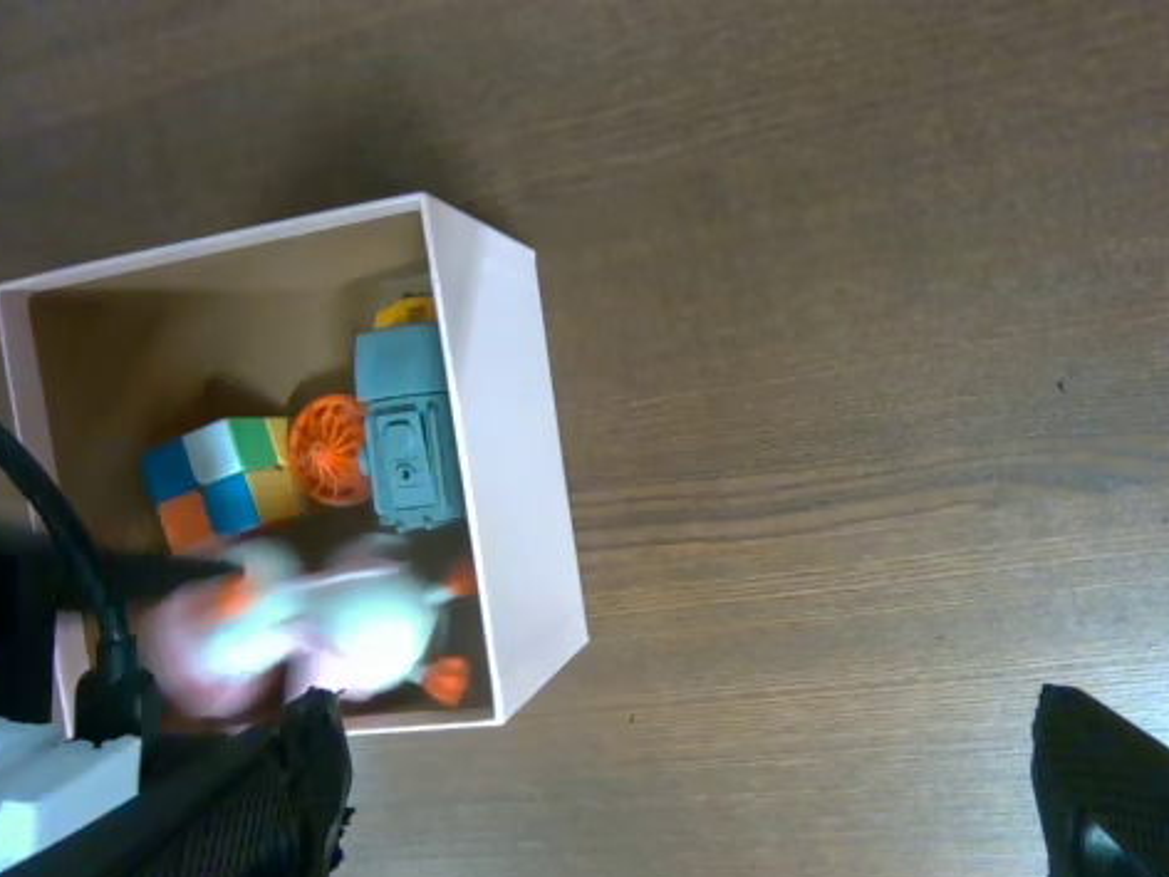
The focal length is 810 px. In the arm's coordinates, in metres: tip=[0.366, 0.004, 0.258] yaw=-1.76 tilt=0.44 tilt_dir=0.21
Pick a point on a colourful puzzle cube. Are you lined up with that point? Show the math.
Colourful puzzle cube: at (221, 486)
Spot straight below the gripper: (781, 509)
Offset right in the image ≈ -0.239 m
Offset up in the image ≈ 0.008 m
Image right, in the arm's axes = (cos(yaw), sin(yaw)) = (cos(-1.76), sin(-1.76)) = (-0.188, -0.982)
Image up, in the arm's axes = (-sin(yaw), cos(yaw)) = (0.982, -0.188)
Move = offset right × image right + offset up × image up = -0.239 × (-0.188, -0.982) + 0.008 × (0.982, -0.188) = (0.053, 0.233) m
Goal = tip + move = (0.366, 0.004) + (0.053, 0.233) = (0.419, 0.237) m
Distance to move = √(0.053² + 0.233²) = 0.239 m
Lined up (within 0.02 m)? 0.239 ≥ 0.02, so no
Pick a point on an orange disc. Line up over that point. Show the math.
Orange disc: at (325, 429)
Spot straight below the gripper: (781, 509)
Offset right in the image ≈ -0.205 m
Offset up in the image ≈ 0.034 m
Image right, in the arm's axes = (cos(yaw), sin(yaw)) = (cos(-1.76), sin(-1.76)) = (-0.188, -0.982)
Image up, in the arm's axes = (-sin(yaw), cos(yaw)) = (0.982, -0.188)
Move = offset right × image right + offset up × image up = -0.205 × (-0.188, -0.982) + 0.034 × (0.982, -0.188) = (0.072, 0.195) m
Goal = tip + move = (0.366, 0.004) + (0.072, 0.195) = (0.438, 0.199) m
Distance to move = √(0.072² + 0.195²) = 0.208 m
Lined up before the move (within 0.02 m)? 0.208 ≥ 0.02, so no
